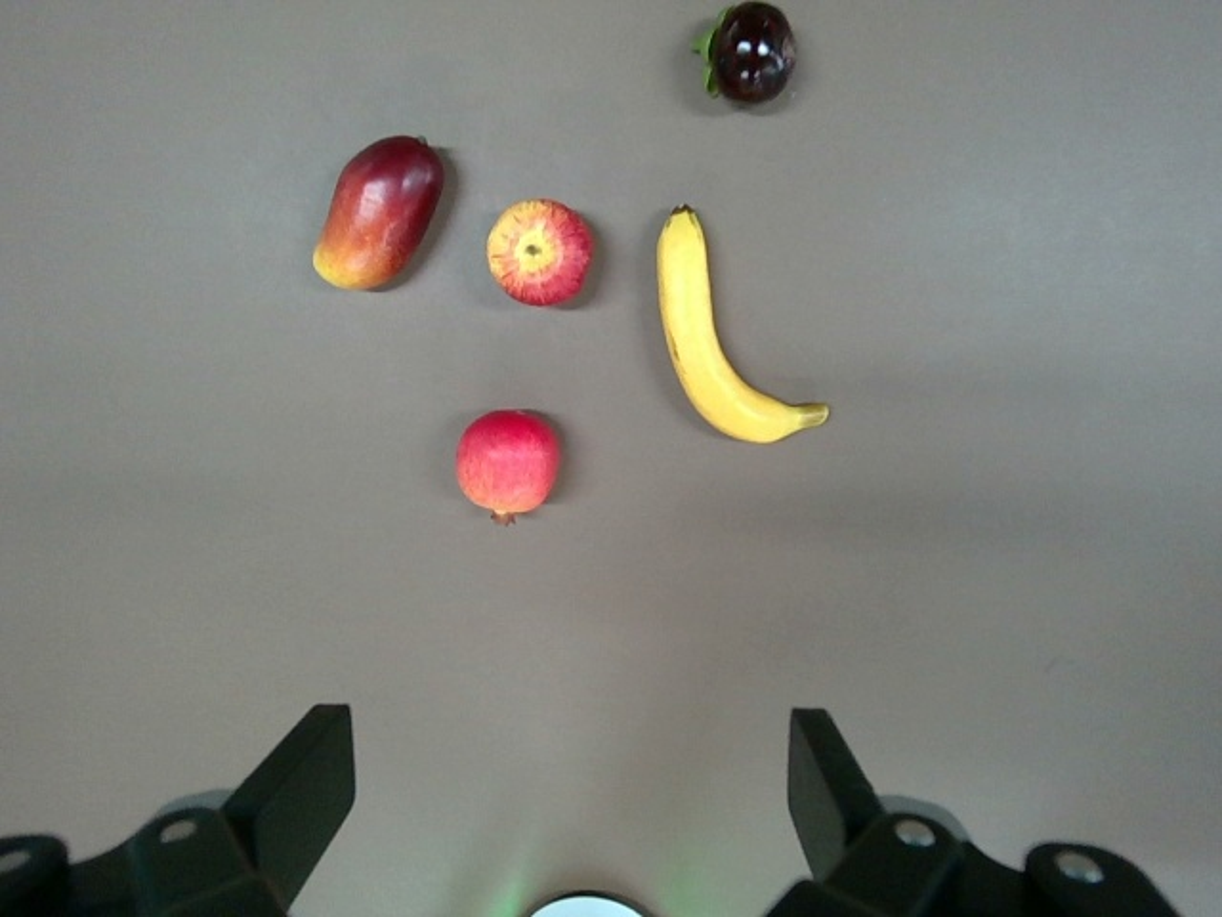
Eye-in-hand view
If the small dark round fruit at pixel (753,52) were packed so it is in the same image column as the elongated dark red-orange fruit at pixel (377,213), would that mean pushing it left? yes
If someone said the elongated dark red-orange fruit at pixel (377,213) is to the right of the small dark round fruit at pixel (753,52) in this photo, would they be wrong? yes
